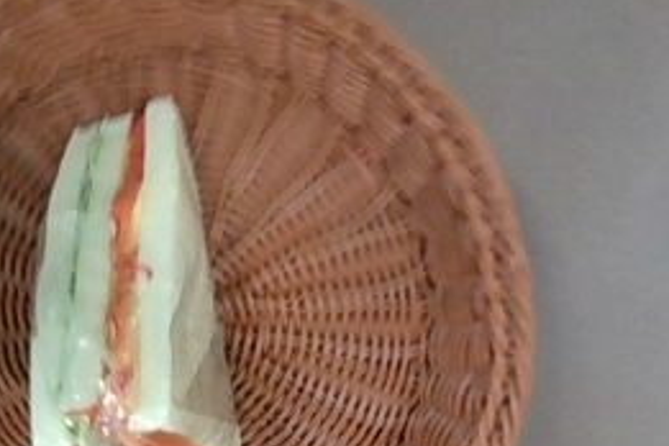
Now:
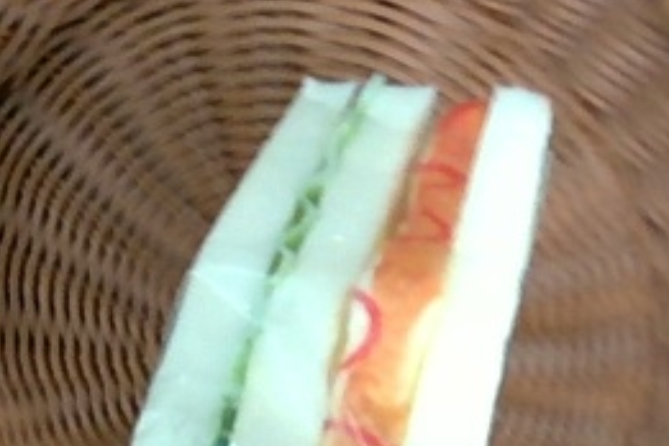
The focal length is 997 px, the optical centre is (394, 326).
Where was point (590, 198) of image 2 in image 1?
[355, 186]
